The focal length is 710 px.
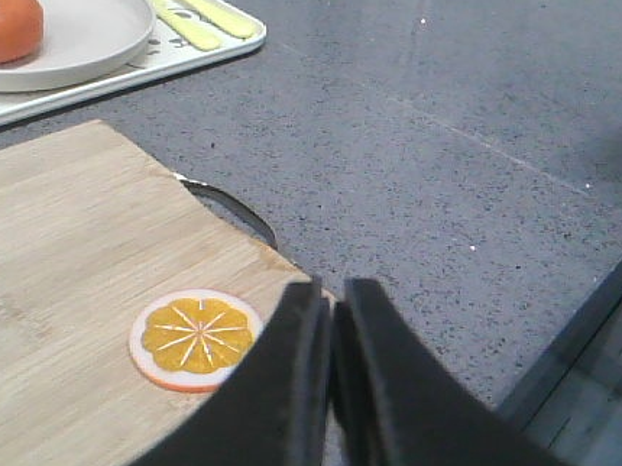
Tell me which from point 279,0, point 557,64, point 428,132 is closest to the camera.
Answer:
point 428,132

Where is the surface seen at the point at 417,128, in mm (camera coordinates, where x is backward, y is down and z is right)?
(-519, -78, 79)

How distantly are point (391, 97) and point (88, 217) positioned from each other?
268 mm

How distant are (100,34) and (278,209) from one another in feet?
0.85

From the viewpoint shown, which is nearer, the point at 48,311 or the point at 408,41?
the point at 48,311

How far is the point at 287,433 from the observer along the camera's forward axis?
0.08 meters

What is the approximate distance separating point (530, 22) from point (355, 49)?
0.706 feet

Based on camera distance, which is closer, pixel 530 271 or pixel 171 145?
pixel 530 271

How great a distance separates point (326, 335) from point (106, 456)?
0.629ft

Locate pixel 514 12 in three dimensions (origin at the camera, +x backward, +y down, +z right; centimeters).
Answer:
(-72.7, -23.2, 21.5)

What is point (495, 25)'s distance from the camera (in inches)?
27.24

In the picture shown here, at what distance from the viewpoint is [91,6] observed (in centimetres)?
60.0

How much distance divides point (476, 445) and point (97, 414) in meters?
0.24

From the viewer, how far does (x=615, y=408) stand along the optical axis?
1.45m

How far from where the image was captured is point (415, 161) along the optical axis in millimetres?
484

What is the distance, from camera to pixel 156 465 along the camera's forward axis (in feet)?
0.23

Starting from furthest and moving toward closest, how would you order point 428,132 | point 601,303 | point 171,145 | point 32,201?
1. point 428,132
2. point 171,145
3. point 601,303
4. point 32,201

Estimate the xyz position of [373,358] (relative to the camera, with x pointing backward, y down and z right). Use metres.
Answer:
(-0.093, 0.016, 0.008)

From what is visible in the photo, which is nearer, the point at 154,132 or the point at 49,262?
the point at 49,262

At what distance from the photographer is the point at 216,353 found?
0.31 metres

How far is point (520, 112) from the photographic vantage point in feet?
1.82

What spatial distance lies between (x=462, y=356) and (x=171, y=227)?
0.16 m

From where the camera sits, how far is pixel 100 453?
0.913ft
